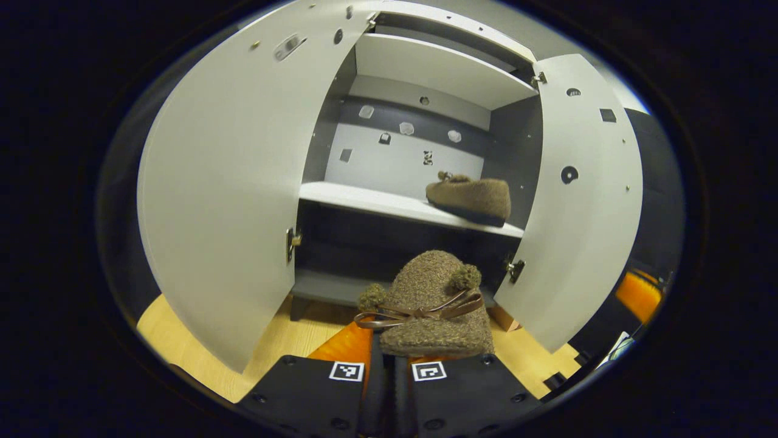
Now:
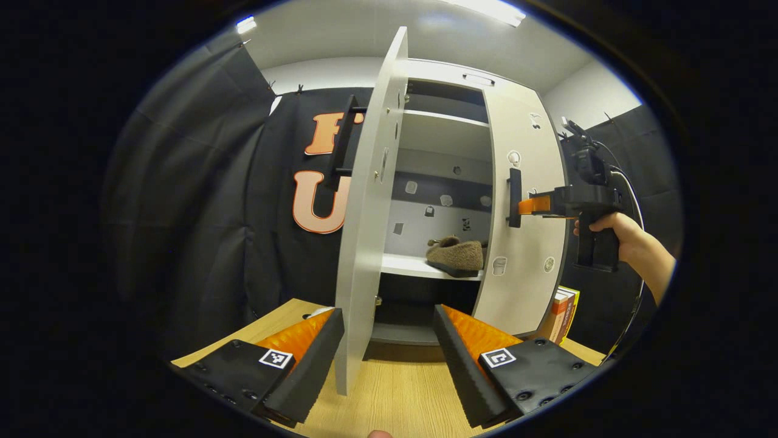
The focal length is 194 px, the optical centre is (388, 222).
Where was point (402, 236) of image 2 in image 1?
[350, 164]
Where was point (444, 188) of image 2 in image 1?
[408, 117]
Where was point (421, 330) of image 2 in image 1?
[361, 277]
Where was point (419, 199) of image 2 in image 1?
[374, 125]
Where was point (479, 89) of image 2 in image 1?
[465, 25]
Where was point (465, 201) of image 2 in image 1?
[432, 133]
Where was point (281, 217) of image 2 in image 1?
hidden
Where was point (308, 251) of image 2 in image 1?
hidden
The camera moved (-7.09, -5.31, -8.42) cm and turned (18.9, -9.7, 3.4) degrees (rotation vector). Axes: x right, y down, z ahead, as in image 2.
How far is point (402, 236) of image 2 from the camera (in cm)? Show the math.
Same point in image 1: (350, 164)
Lens distortion: too large to triangulate
Estimated depth ≈ 70.7 cm
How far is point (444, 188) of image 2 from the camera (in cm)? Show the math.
Same point in image 1: (408, 117)
Lens distortion: too large to triangulate
Estimated depth ≈ 69.2 cm
